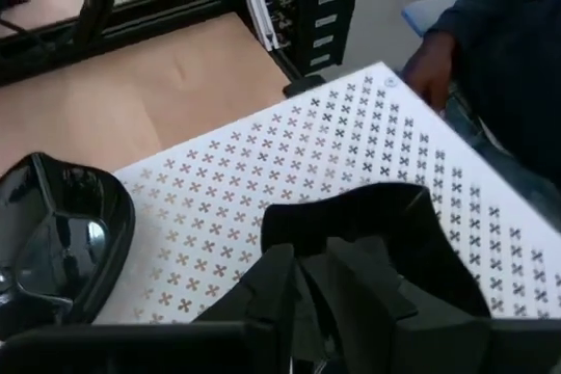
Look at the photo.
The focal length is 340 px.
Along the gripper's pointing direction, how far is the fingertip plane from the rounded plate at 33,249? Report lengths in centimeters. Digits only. 4.1
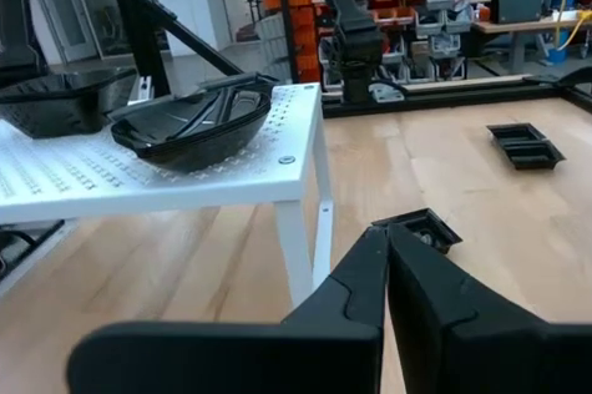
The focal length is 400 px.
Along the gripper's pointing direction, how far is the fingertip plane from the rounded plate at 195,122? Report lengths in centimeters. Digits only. 12.6
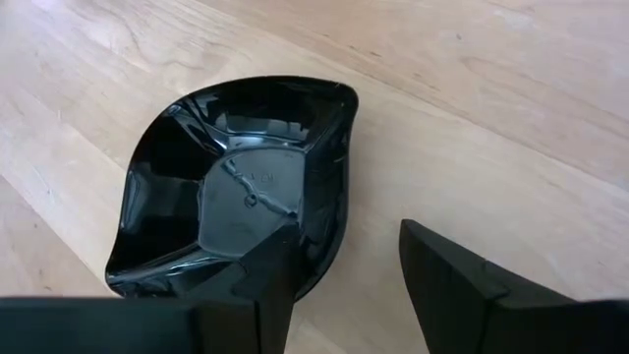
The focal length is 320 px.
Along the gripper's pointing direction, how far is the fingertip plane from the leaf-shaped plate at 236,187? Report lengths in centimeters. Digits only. 1.2
